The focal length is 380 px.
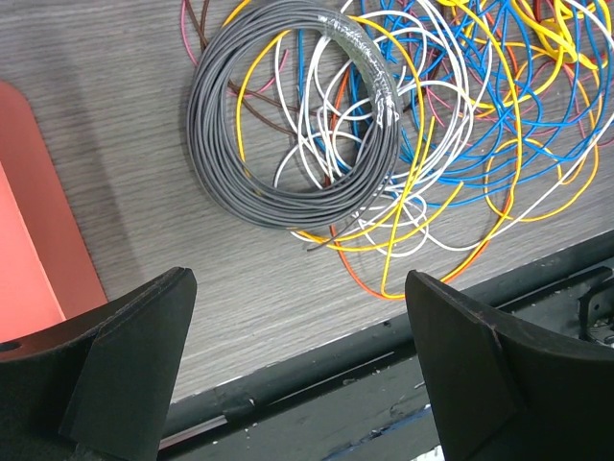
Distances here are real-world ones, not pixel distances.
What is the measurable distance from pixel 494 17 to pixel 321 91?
5.08 inches

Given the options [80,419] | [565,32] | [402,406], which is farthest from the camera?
[402,406]

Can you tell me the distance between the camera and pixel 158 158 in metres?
0.199

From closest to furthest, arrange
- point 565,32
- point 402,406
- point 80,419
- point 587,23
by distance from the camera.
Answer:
point 80,419 < point 565,32 < point 587,23 < point 402,406

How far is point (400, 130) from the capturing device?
0.215 m

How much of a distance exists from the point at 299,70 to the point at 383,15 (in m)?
0.060

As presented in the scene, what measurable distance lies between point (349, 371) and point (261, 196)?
0.541ft

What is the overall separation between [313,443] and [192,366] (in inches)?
4.76

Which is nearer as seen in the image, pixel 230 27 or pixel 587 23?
pixel 230 27

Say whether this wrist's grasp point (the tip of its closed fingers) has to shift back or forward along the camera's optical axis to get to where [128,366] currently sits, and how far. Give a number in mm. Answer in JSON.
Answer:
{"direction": "back", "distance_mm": 57}

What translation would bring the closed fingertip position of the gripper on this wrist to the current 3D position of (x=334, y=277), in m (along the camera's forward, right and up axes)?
(0.106, 0.021, -0.012)

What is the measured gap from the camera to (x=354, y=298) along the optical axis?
266 mm

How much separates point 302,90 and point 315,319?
14.8 centimetres

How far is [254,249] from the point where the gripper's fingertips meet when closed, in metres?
0.087

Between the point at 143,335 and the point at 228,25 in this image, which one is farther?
the point at 228,25

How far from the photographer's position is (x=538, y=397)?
0.215 feet

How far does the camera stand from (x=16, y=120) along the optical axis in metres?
0.151

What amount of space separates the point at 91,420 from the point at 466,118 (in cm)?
23.7

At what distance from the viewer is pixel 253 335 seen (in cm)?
24.7

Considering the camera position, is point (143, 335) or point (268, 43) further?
point (268, 43)

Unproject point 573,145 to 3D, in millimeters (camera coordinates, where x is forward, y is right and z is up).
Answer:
(298, 212, 69)

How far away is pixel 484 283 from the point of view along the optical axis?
1.071 ft

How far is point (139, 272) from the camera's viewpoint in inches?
8.32

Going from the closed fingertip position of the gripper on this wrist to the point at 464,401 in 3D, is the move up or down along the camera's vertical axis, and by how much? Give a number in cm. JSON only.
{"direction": "down", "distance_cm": 2.5}

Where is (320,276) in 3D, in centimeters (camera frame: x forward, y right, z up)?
(25.2, 0.9, -2.9)

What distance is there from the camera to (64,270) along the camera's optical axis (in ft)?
0.524

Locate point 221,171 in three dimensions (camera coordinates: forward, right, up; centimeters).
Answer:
(20.0, -4.6, 3.2)
